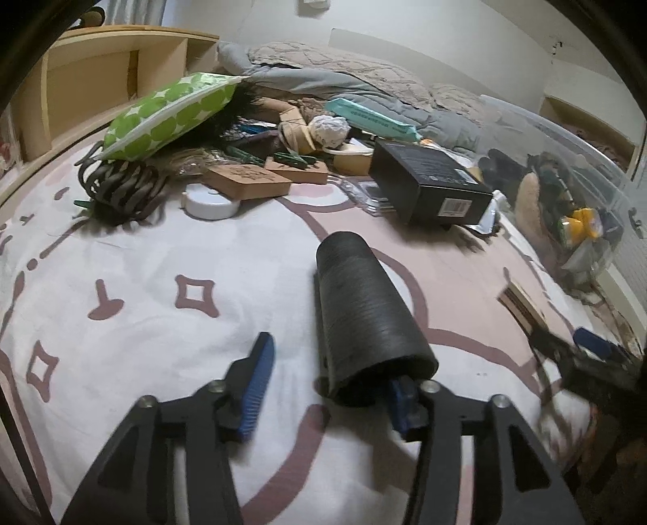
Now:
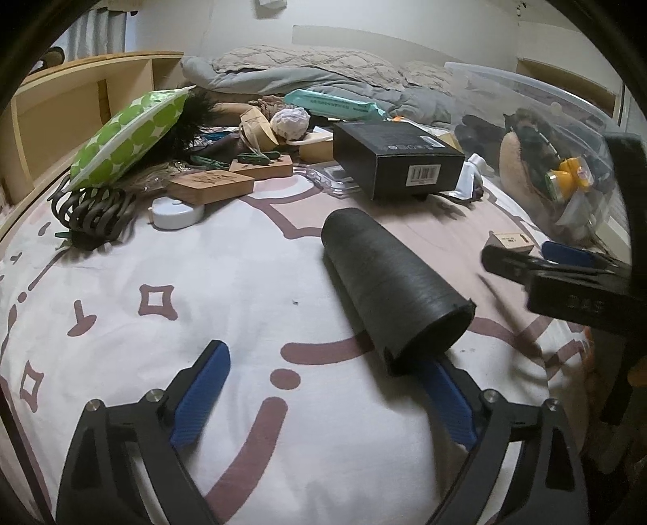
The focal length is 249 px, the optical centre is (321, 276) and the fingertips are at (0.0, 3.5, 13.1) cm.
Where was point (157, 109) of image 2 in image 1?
[207, 92]
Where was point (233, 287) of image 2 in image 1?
[275, 292]
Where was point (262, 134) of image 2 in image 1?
[302, 137]
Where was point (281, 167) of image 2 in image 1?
[317, 174]
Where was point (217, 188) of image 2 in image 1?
[258, 186]
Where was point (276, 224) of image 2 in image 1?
[314, 233]
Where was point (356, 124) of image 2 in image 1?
[398, 145]
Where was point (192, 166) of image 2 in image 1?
[227, 157]
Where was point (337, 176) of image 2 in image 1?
[372, 194]
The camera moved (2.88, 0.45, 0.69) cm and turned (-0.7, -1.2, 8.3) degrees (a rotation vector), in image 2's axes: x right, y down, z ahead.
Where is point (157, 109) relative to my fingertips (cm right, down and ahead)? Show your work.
Same point in image 1: (207, 92)
Lens distortion: too large to triangulate
Depth: about 14.9 cm
Right of the camera: about -14.7 cm
Down from the camera: about -15.1 cm
From the fingertips = (right, down, depth) - fingertips = (-14.7, -15.1, 14.9) - (0.0, 3.5, 13.1) = (-14.7, -18.6, 1.8) cm
Would the fingertips close on that exact spot? no
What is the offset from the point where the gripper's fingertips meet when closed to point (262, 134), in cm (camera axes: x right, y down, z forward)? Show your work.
Same point in image 1: (302, 137)
Lens distortion: too large to triangulate
Depth: about 25.6 cm
Right of the camera: about -7.0 cm
Down from the camera: about -17.0 cm
From the fingertips = (right, down, depth) - fingertips = (-7.0, -17.0, 25.6) - (0.0, 3.5, 13.1) = (-7.0, -20.5, 12.5) cm
Would the fingertips close on that exact spot? no
